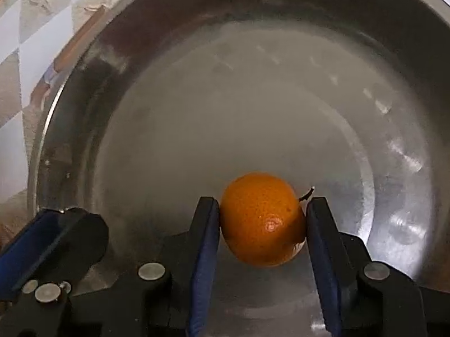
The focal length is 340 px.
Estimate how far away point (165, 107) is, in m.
0.176
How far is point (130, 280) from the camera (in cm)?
7.3
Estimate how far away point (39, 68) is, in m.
0.219
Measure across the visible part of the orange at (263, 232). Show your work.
True span ≈ 3.4 cm
Endpoints: (259, 172), (266, 266)
Apparent span = √((266 − 259)² + (266 − 172)²) = 94 px
